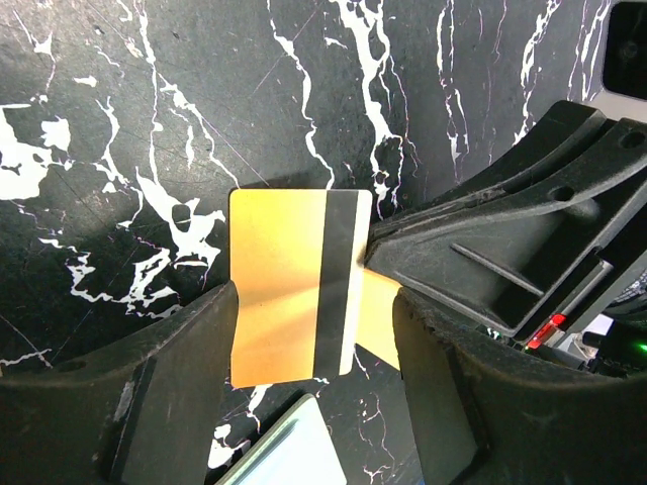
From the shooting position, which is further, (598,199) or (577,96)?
(577,96)

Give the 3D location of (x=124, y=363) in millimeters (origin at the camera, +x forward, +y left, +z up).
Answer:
(78, 38, -23)

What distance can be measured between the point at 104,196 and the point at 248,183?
1.88 inches

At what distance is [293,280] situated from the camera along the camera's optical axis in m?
0.156

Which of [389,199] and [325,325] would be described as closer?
[325,325]

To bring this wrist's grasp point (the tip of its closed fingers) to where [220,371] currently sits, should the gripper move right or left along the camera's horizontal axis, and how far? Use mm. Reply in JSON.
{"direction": "left", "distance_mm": 30}

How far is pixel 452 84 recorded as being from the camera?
20.7 cm

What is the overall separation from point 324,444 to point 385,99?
0.183 m

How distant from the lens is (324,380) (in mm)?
211

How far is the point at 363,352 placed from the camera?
9.01 inches

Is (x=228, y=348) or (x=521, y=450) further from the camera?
(x=228, y=348)

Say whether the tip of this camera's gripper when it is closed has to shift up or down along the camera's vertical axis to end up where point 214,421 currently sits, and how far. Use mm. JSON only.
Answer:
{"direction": "down", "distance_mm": 37}

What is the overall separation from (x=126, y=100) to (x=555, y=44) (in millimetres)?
297

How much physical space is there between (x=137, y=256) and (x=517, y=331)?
0.160m

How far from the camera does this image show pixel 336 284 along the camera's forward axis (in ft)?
0.532

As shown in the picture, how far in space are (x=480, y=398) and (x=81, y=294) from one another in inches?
4.27

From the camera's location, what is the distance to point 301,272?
155mm

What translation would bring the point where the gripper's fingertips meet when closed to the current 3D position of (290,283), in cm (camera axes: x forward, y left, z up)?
(0.6, 0.8, 0.4)

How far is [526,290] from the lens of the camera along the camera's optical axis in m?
0.174

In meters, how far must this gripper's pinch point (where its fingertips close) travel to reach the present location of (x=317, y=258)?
0.015

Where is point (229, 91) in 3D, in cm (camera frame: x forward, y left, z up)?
(12.7, 2.8, 4.9)

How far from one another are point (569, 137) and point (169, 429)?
0.605ft

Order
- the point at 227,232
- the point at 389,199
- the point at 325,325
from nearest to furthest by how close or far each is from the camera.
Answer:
1. the point at 227,232
2. the point at 325,325
3. the point at 389,199

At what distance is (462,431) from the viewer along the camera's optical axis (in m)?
0.078

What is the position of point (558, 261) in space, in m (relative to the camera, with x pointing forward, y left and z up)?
(0.167, -0.103, -0.007)

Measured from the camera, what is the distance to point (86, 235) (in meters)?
0.111

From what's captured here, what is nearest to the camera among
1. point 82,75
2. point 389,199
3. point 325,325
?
point 82,75
